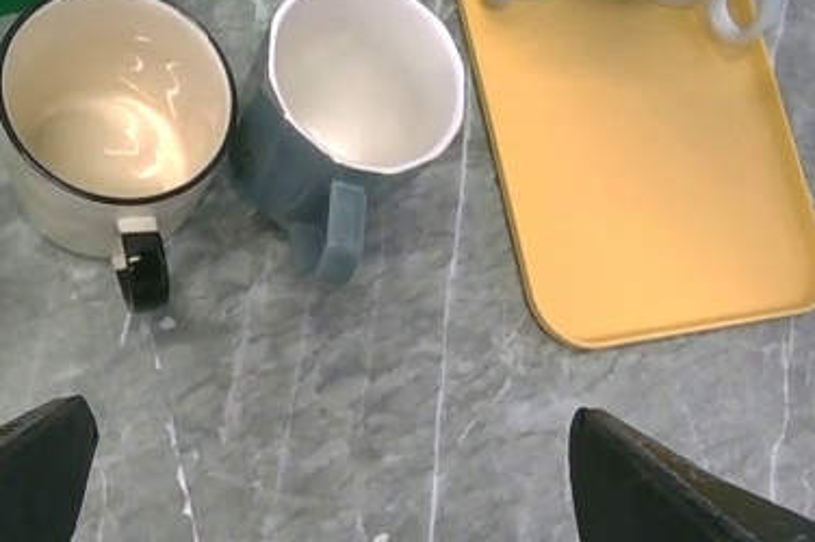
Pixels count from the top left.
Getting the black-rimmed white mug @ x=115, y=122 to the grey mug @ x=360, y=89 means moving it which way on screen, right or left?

Right.

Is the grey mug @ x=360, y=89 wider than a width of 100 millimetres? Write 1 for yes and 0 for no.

0

